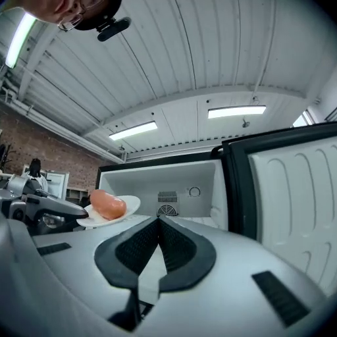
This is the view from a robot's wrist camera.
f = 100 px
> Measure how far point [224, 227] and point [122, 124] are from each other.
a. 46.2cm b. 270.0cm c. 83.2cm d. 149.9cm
b
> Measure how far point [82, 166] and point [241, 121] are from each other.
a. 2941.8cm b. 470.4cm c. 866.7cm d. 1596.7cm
b
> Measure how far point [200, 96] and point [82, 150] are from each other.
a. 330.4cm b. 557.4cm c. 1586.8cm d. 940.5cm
a
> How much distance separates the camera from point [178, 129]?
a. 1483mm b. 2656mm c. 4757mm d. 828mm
b
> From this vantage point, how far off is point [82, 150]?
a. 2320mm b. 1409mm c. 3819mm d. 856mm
a
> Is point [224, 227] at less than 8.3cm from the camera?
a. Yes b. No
b
